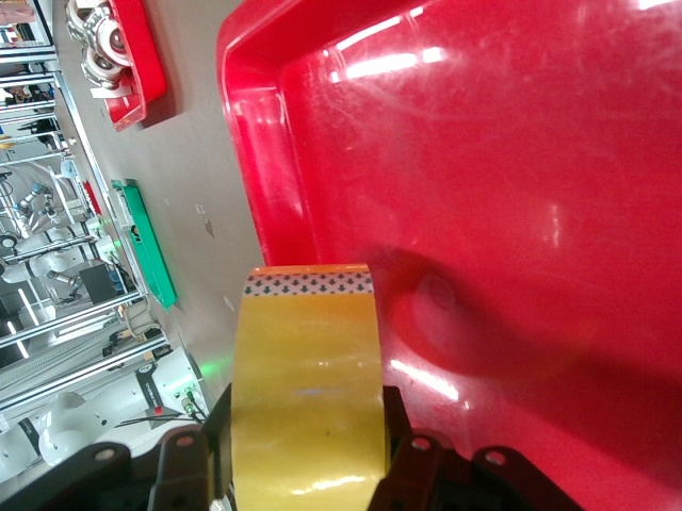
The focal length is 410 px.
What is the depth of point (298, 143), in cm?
24.6
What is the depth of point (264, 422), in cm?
14.3
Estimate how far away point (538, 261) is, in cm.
14.0
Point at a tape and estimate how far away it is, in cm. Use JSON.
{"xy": [309, 361], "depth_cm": 15.2}
